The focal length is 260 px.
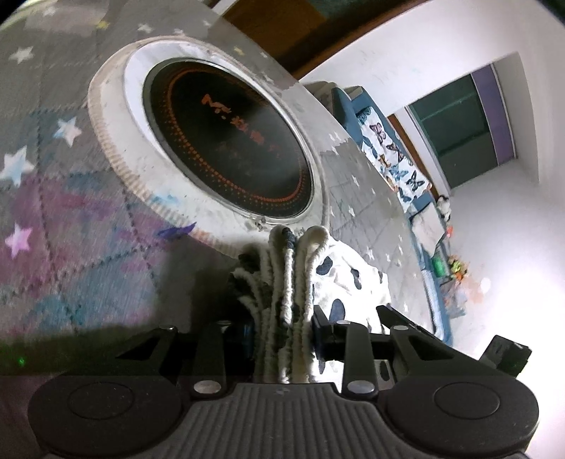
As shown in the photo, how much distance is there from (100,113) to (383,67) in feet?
7.48

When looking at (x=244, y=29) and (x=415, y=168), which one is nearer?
(x=244, y=29)

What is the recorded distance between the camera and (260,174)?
0.25 meters

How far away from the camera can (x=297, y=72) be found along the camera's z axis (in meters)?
1.79

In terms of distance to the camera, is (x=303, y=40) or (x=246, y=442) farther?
(x=303, y=40)

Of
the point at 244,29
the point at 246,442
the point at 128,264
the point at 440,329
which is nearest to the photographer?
the point at 246,442

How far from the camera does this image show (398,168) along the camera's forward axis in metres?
2.21

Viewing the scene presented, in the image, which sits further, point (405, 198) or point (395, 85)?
point (405, 198)

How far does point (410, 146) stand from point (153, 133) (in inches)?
123.79

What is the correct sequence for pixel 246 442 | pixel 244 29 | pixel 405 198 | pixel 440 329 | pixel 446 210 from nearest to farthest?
pixel 246 442, pixel 244 29, pixel 440 329, pixel 405 198, pixel 446 210

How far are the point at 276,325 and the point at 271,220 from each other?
0.456 ft

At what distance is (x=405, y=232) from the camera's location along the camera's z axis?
0.68m

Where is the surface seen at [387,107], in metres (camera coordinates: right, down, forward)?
(0.917, -1.265, 1.978)

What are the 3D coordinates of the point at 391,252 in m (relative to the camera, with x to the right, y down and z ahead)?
(0.214, 0.007, 0.497)

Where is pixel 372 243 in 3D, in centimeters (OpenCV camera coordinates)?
(14.6, -1.0, 42.2)

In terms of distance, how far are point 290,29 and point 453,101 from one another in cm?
211.0

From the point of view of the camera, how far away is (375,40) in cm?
148.0

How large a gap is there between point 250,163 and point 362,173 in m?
0.37

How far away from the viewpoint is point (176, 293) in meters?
0.14

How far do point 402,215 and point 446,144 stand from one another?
10.081 feet

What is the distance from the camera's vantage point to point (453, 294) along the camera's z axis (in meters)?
2.51

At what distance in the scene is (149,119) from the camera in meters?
0.17

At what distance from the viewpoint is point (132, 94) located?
16.1 centimetres
